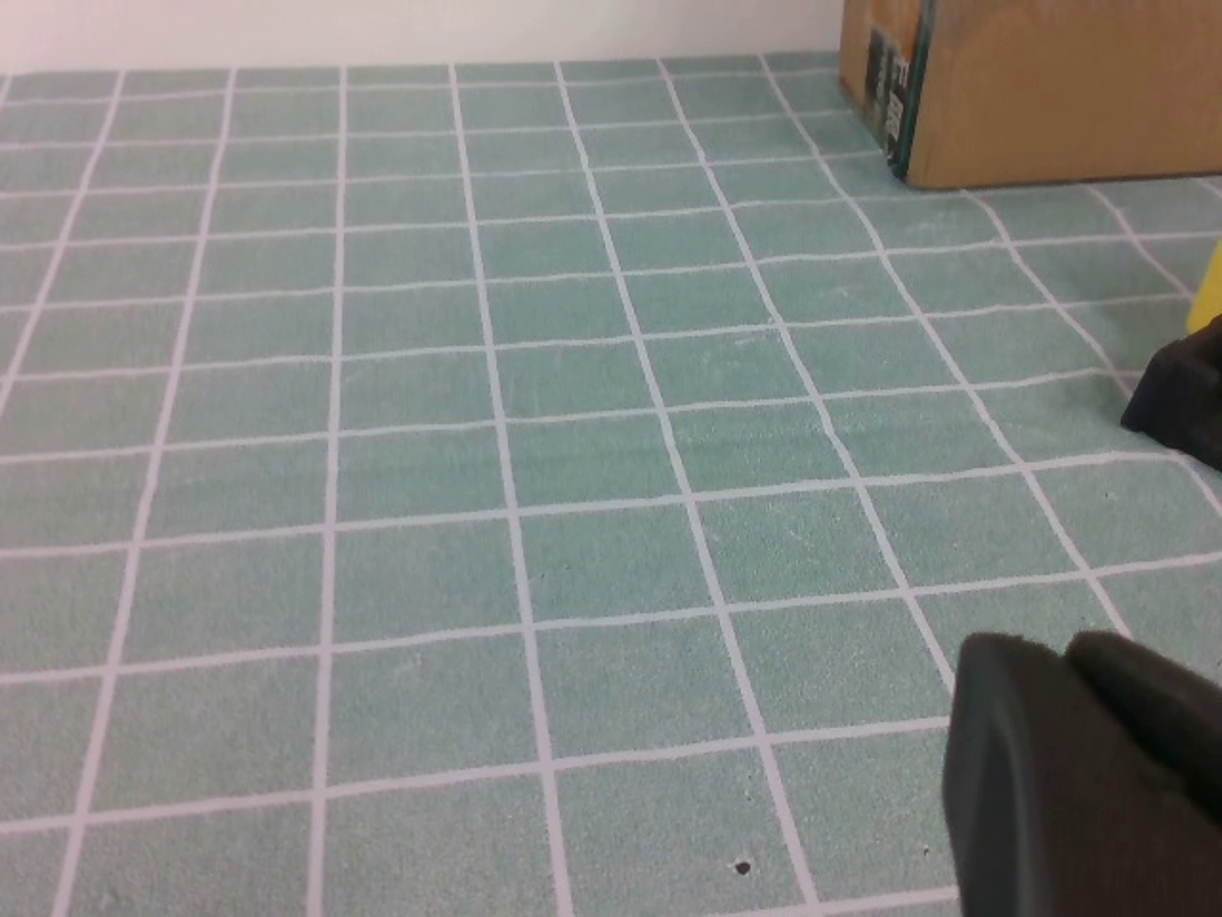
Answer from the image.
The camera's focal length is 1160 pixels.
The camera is 0.223 metres above the work surface.
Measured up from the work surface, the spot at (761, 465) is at 0.000 metres.
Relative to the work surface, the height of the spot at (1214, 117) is 0.030 metres.
